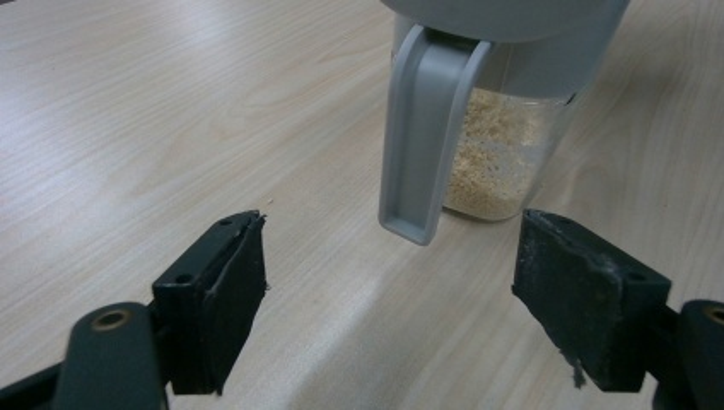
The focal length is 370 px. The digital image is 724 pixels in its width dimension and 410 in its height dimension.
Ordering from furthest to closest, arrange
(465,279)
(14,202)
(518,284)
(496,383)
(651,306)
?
(14,202)
(465,279)
(496,383)
(518,284)
(651,306)

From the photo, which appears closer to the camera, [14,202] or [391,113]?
[391,113]

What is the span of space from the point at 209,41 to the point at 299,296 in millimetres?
252

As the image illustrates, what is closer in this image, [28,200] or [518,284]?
[518,284]

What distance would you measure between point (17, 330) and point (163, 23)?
289 mm

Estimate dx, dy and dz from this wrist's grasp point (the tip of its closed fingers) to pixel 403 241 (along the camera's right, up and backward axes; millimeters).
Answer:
(9, -9, -56)

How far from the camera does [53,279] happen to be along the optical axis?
15.8 centimetres

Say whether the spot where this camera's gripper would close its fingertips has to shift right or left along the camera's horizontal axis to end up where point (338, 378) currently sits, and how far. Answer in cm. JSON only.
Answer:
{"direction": "left", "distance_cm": 1.8}

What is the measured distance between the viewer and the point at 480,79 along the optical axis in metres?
0.121

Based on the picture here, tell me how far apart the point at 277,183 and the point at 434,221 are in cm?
9.5

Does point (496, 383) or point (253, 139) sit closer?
point (496, 383)

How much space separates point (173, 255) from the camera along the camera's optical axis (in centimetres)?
16.6

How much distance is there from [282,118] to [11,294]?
6.08 inches

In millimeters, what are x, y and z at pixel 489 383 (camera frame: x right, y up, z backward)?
(45, -63, -129)

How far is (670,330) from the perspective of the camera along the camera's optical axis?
0.208 ft

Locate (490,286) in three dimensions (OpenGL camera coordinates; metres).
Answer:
(0.053, -0.034, -0.154)

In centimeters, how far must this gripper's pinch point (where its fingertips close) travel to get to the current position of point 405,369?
5.6

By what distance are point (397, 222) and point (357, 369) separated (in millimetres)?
55

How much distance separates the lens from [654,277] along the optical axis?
64 millimetres

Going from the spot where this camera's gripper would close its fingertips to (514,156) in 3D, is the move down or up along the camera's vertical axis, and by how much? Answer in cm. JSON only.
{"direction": "up", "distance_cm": 2.7}

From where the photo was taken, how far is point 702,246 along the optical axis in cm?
16.4

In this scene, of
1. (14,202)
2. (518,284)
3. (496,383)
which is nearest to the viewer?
(518,284)

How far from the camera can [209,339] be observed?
66mm

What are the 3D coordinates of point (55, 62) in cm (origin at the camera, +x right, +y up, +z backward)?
(-23.9, 11.2, -28.7)

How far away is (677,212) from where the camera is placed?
0.177 m

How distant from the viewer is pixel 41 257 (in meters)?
0.166

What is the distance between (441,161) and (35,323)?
168mm
